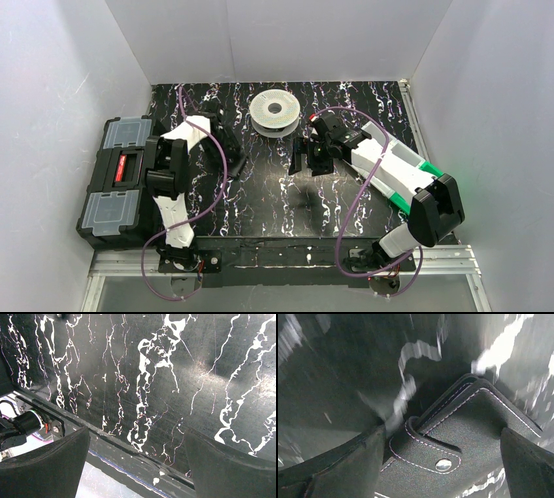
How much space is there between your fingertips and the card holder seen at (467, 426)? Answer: 16 millimetres
